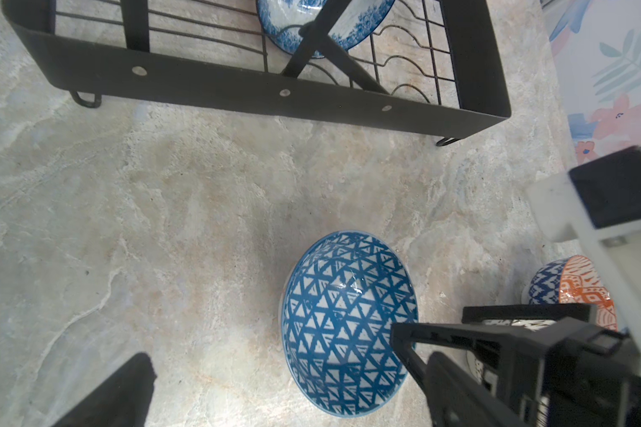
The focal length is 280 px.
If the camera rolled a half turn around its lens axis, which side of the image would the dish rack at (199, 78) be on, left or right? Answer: right
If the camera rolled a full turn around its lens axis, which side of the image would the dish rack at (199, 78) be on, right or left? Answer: left
